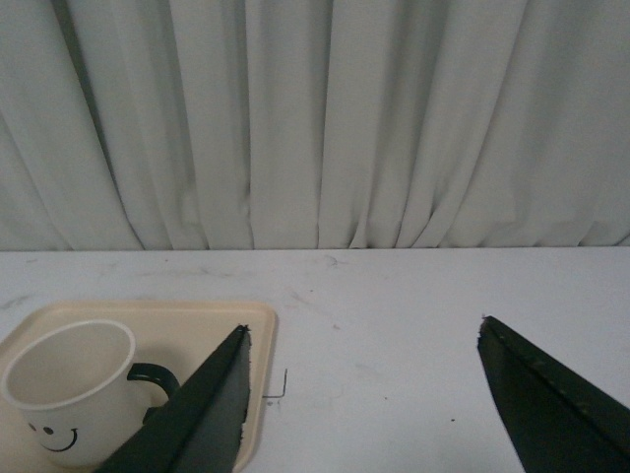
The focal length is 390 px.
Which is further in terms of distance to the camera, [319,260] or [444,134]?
[319,260]

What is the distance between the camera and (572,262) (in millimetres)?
603

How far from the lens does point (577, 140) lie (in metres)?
0.518

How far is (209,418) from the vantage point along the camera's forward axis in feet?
0.234

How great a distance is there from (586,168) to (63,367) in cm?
66.9

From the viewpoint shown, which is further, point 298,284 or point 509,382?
point 298,284

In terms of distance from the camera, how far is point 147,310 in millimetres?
509

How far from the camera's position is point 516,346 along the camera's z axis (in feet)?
0.276

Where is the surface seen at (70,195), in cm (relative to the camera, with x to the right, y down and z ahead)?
(-35.5, -6.6, 56.3)

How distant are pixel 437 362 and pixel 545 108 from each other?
1.165ft

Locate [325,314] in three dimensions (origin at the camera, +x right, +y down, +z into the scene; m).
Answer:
(0.013, 0.094, 0.503)

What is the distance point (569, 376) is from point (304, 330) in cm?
41.6

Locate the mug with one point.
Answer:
(68,389)

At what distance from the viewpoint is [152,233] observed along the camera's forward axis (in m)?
0.616

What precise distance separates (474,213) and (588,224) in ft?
0.598

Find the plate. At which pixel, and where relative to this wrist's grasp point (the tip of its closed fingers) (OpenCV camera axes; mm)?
(149, 313), offset (-222, 71, 403)

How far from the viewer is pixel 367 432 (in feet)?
1.188

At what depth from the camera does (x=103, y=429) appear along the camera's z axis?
11.97 inches

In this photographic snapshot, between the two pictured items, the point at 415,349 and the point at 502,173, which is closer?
the point at 415,349
